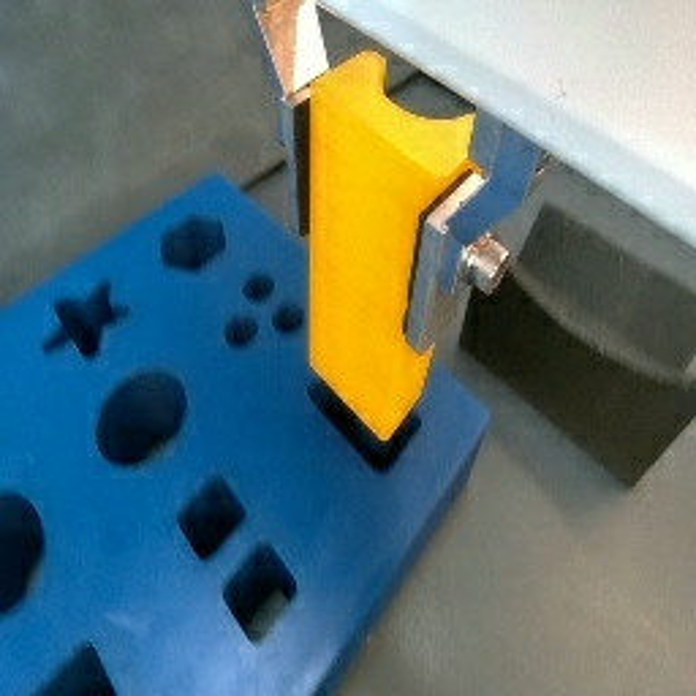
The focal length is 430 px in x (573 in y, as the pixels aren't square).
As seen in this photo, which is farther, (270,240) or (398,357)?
(270,240)

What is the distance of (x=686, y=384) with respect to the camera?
196mm

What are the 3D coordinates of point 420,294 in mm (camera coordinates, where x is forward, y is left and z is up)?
(122, -23, 12)

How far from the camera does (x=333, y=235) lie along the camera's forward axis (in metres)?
0.147

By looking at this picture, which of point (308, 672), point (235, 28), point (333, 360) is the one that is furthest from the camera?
point (235, 28)

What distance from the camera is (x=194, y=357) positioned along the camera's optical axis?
0.731 feet

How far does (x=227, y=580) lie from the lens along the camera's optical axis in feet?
0.552

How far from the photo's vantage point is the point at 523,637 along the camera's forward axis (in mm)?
204

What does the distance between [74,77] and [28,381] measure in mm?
184

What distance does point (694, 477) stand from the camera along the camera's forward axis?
0.246 meters

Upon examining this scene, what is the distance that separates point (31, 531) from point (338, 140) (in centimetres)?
20.6

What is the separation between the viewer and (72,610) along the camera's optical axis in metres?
0.162

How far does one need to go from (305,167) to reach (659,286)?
0.261 metres

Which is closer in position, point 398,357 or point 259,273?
point 398,357

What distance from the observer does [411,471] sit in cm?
19.2

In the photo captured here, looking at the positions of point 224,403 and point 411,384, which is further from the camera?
point 224,403

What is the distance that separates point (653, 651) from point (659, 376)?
98 millimetres

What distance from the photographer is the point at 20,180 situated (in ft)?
0.935

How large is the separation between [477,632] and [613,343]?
179 mm

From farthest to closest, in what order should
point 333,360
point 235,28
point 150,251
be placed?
point 235,28, point 150,251, point 333,360

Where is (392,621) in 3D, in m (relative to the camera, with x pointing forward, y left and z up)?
(0.207, -0.026, -0.099)

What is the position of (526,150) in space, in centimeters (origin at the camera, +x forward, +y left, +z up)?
(8.8, -3.9, 3.1)

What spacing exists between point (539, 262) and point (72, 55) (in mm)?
358
